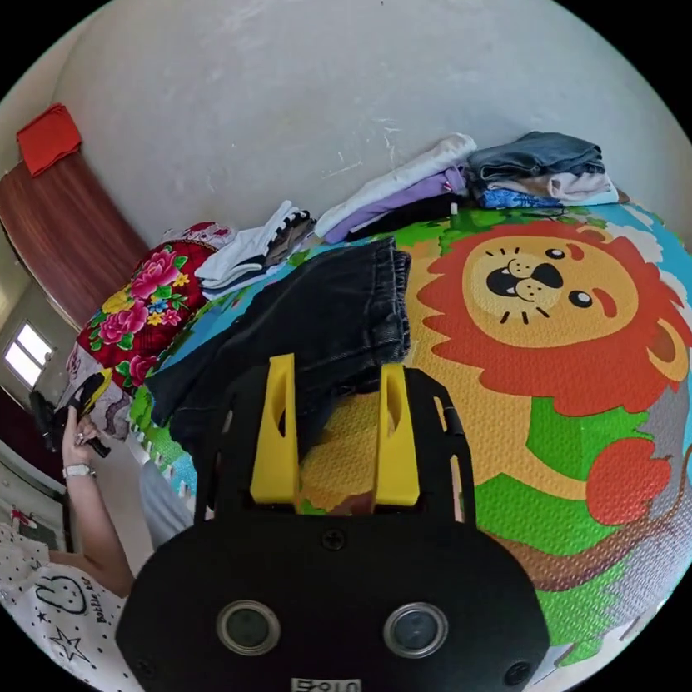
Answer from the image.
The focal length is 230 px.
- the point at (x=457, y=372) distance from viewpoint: 22 cm
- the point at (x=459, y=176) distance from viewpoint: 40 cm
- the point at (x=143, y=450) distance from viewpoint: 42 cm
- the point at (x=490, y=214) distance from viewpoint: 41 cm
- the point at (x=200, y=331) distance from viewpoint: 67 cm
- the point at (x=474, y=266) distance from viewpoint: 32 cm
